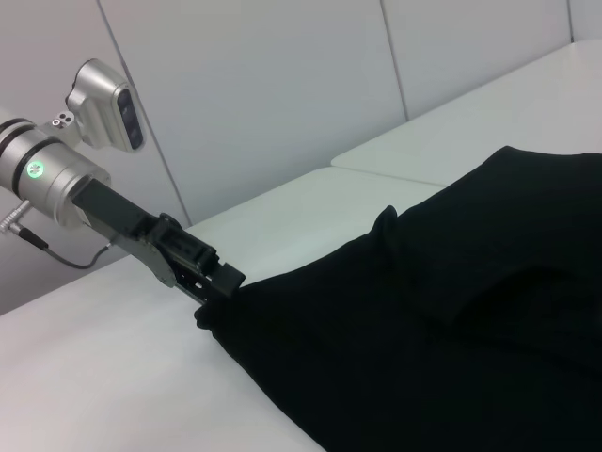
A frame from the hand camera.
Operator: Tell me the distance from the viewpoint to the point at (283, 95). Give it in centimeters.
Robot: 86.3 centimeters
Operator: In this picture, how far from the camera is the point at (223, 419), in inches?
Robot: 15.1 inches
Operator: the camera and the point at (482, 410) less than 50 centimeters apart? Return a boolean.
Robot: True
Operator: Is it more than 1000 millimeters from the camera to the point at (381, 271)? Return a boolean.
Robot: False
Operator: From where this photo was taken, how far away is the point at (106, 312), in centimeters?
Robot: 60.5 centimeters
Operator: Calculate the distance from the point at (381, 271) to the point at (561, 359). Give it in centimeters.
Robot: 18.4 centimeters
